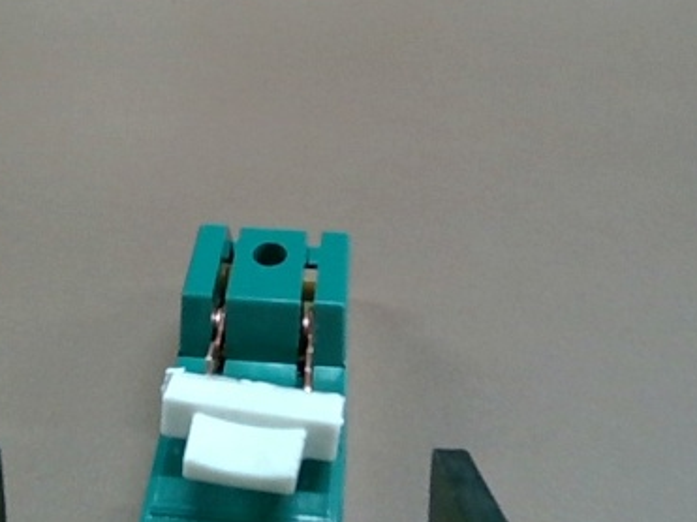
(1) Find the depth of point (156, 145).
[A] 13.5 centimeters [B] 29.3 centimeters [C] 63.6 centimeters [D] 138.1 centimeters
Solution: [B]
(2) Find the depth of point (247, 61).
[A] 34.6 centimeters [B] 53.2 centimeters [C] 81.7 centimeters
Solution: [A]
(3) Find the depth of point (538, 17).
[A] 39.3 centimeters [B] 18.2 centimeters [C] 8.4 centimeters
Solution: [A]
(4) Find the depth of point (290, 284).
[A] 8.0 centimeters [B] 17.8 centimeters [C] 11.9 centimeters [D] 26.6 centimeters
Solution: [B]
